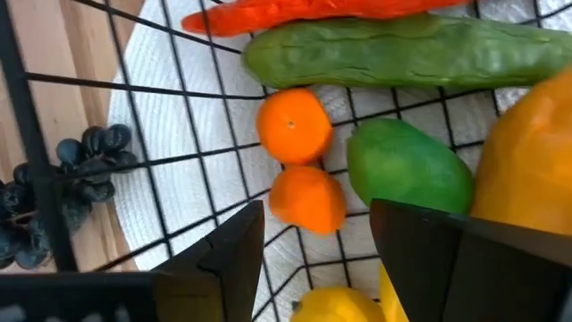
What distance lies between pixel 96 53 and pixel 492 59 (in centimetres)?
25.3

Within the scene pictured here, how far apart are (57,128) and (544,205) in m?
0.311

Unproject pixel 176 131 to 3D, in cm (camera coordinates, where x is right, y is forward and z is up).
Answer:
(-8.2, 20.6, 2.2)

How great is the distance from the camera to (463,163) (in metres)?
0.136

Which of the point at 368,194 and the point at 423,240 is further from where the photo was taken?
the point at 368,194

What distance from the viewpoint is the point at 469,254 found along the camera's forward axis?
5.8 cm

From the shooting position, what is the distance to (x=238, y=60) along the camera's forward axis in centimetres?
19.0

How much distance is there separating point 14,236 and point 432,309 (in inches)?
10.36

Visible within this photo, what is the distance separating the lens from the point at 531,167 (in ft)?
0.369

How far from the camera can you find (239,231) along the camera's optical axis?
3.03 inches

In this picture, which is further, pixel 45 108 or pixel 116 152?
pixel 45 108

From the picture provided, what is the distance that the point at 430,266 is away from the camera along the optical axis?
69 mm

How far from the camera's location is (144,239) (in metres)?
0.222

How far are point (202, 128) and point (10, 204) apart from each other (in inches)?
5.71

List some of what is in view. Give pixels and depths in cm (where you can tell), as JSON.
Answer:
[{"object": "green fruit", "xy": [407, 165], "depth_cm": 13.0}, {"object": "red chili", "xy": [312, 13], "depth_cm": 13.3}, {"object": "green cucumber", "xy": [403, 54], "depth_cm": 13.2}, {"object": "basket", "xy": [134, 116]}]

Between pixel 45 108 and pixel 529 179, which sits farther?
pixel 45 108

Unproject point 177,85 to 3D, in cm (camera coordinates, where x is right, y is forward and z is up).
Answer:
(-8.0, 20.2, 5.3)

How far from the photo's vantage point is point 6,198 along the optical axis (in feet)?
0.652
